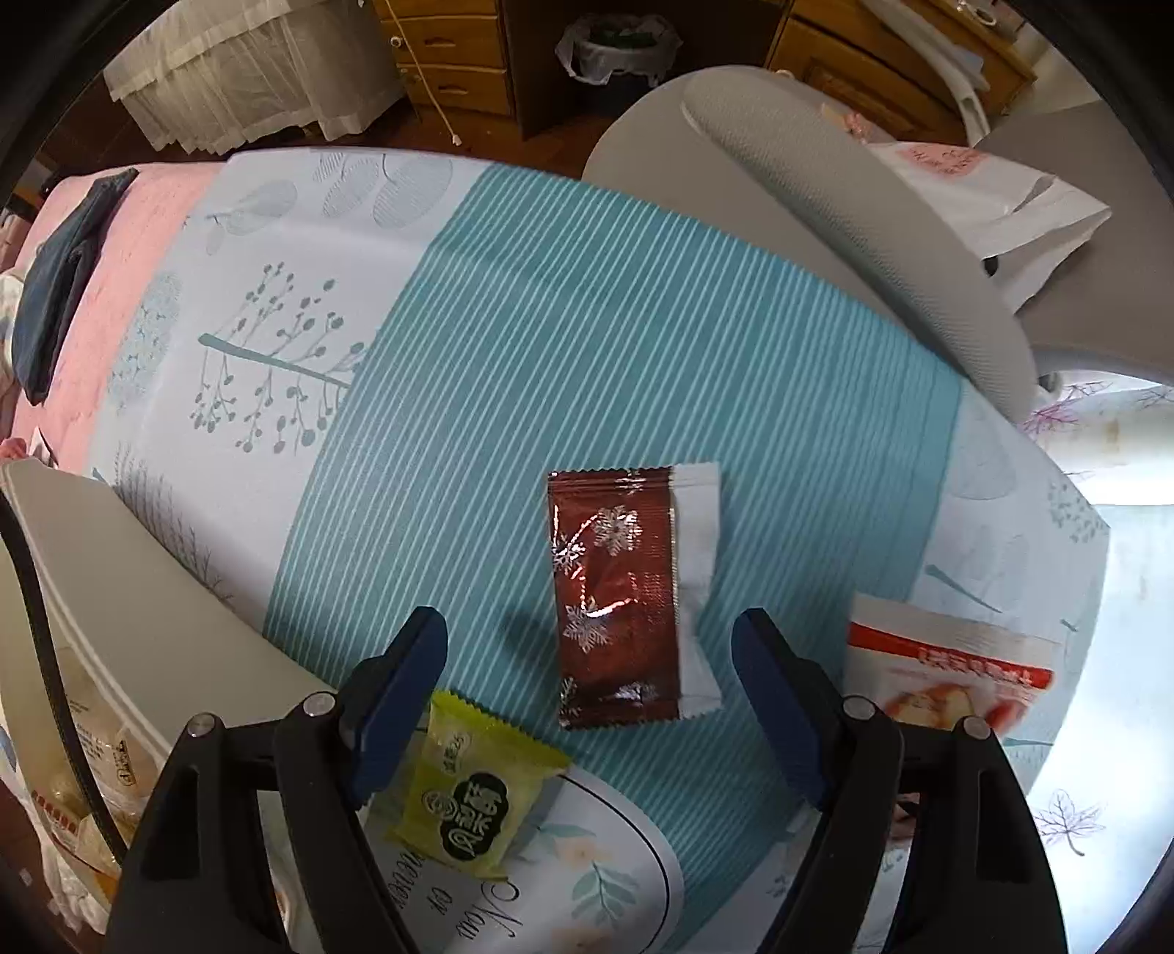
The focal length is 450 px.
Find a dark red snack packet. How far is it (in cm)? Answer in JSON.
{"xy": [617, 595], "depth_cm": 13.0}
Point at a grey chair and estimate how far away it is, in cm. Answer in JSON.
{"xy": [844, 243], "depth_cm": 13.9}
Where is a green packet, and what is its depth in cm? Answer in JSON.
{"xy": [470, 800], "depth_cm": 12.3}
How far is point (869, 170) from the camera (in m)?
0.123
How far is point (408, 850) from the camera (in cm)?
12.4
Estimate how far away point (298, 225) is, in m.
0.152
